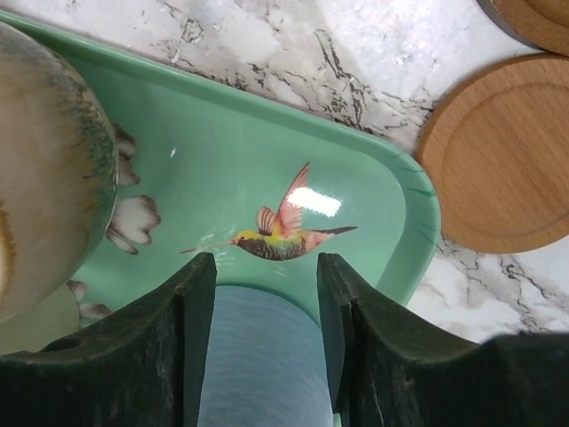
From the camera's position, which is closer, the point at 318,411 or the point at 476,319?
the point at 318,411

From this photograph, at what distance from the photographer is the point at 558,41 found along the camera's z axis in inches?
6.20

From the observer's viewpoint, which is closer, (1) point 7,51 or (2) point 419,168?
(1) point 7,51

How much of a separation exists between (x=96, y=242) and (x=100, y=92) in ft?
0.222

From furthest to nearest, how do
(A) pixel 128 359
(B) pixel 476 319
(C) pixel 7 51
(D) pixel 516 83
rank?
1. (B) pixel 476 319
2. (D) pixel 516 83
3. (C) pixel 7 51
4. (A) pixel 128 359

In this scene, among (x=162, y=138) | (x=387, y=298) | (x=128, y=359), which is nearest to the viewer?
(x=128, y=359)

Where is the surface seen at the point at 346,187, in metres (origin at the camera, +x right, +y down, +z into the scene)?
(0.029, -0.012, 0.195)

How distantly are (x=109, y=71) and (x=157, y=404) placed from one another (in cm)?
14.6

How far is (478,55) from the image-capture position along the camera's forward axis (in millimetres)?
171

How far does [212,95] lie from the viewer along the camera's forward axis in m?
0.178

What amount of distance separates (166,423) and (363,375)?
0.041 meters

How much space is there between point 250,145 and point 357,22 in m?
0.067

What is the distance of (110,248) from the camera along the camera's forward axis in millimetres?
212

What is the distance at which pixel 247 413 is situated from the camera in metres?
0.159

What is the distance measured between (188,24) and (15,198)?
0.099 meters

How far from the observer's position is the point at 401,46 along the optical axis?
6.71 inches

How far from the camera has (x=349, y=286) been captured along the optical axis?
0.107 metres

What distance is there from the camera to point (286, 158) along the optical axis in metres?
0.191

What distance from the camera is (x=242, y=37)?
17.1cm

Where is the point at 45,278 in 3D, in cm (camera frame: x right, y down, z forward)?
(-7.2, 2.0, 12.8)

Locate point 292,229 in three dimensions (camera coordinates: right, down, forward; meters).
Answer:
(0.004, 0.008, 0.205)

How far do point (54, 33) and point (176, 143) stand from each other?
64 millimetres

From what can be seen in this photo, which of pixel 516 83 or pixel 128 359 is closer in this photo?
pixel 128 359
